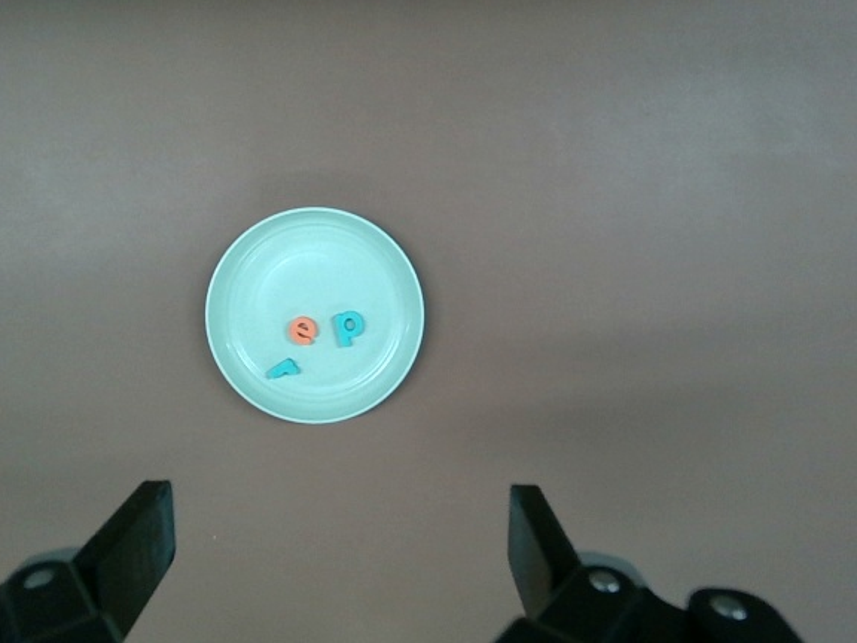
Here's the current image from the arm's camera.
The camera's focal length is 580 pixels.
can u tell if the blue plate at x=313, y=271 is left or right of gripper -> Left.
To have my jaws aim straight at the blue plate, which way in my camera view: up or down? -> Up.
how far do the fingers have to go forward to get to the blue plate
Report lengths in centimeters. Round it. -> About 39 centimeters.
